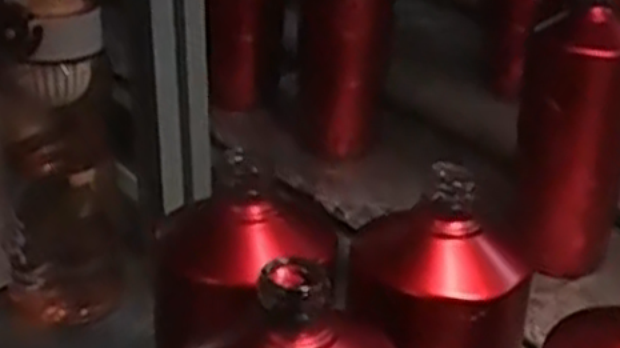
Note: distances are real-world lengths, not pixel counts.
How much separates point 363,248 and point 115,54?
12.84 inches

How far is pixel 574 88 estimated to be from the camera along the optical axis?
661 mm

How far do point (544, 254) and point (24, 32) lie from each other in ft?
1.295

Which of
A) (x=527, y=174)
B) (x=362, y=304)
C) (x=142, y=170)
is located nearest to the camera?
(x=362, y=304)

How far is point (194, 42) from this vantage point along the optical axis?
73.3 cm

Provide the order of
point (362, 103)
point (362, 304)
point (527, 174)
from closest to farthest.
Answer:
point (362, 304), point (527, 174), point (362, 103)

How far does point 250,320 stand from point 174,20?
39.4cm

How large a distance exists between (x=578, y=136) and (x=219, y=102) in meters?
0.392

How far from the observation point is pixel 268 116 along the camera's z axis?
105.8 cm

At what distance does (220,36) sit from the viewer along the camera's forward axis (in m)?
1.008

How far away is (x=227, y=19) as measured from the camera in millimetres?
1009

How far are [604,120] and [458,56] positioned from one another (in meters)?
0.567

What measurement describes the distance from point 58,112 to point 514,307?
1.213 ft

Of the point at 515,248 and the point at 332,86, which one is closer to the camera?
the point at 515,248

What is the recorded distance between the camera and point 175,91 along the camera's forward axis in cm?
72.8

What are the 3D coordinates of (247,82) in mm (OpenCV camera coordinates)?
(-68, -101, 1070)

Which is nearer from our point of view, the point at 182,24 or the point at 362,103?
the point at 182,24

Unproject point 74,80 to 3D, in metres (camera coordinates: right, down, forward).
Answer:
(-0.159, -0.063, 0.669)

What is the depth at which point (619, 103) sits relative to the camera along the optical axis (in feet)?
2.270

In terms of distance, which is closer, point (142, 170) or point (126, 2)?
point (126, 2)

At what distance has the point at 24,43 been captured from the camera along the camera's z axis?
2.125 ft

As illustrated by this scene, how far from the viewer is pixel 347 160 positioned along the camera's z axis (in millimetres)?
919

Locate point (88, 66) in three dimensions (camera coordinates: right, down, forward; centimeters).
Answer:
(-14.9, -7.3, 66.8)
